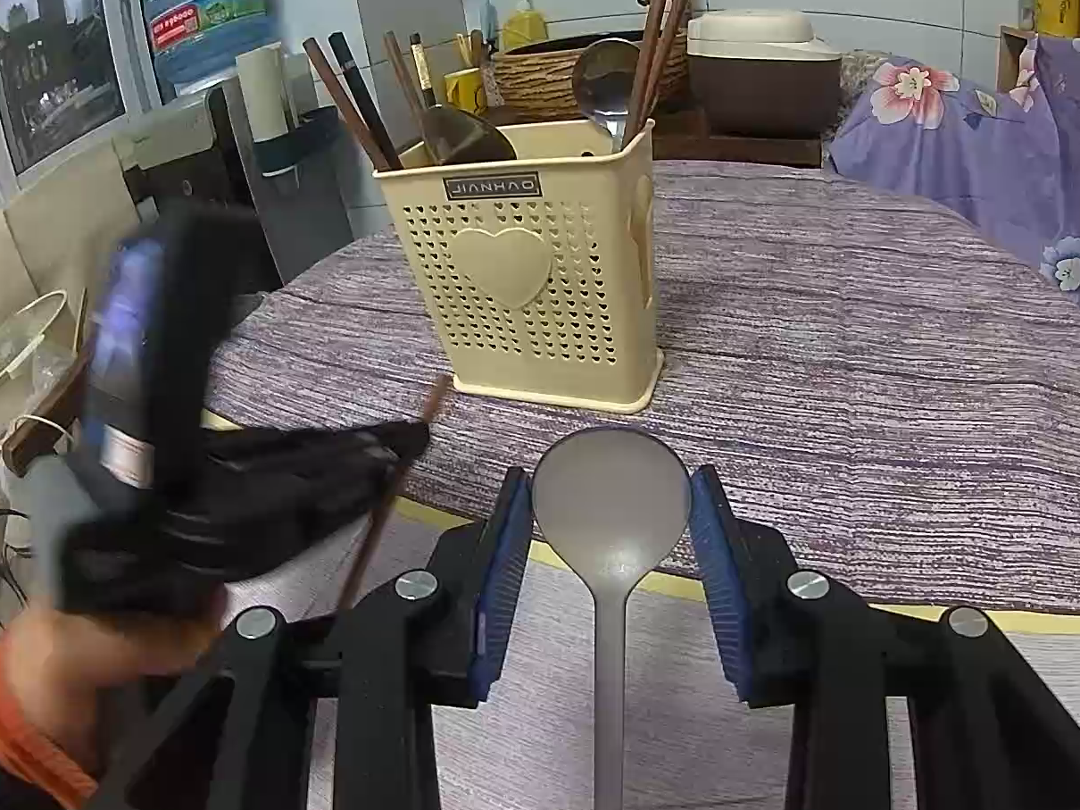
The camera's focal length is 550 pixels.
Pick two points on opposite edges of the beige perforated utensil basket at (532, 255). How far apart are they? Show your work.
Real size ≈ 16.6 cm
Edge pixels: (512, 126), (525, 399)
Size in the image = √((525 - 512)² + (399 - 126)²) = 273 px
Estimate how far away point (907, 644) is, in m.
0.06
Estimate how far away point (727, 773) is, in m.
0.15
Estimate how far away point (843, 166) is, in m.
0.73
